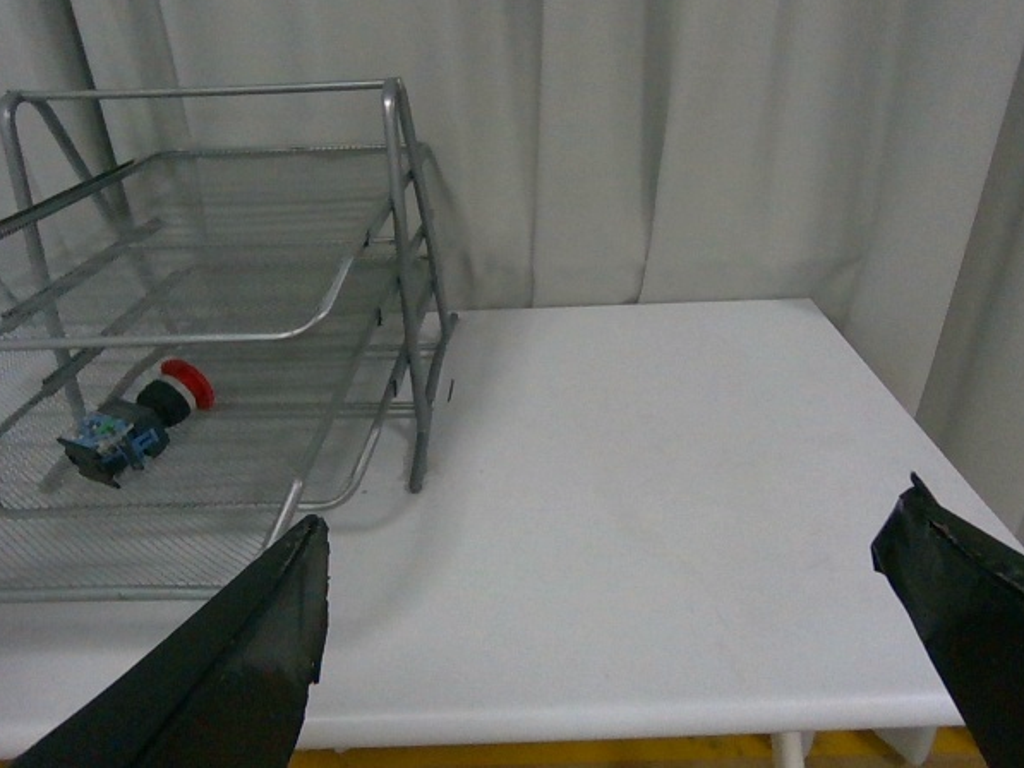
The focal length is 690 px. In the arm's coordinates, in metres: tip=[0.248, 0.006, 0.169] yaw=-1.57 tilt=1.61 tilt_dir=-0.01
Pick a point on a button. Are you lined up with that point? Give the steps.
Button: pixel (134, 417)
Where the gripper would land, going straight down: below the image
Error right in the image ~ -0.235 m
Error up in the image ~ 0.251 m
Image right, in the arm's axes = (cos(yaw), sin(yaw)) = (cos(-1.57), sin(-1.57)) = (0.001, -1.000)
Image up, in the arm's axes = (-sin(yaw), cos(yaw)) = (1.000, 0.001)
Move = error right * image right + error up * image up = -0.235 * (0.001, -1.000) + 0.251 * (1.000, 0.001) = (0.251, 0.235) m
Goal = tip + move = (0.248, 0.006) + (0.251, 0.235) = (0.499, 0.241) m
Length of the move = sqrt(0.251**2 + 0.235**2) = 0.344 m
Lined up (within 0.02 m)? 0.344 >= 0.02, so no
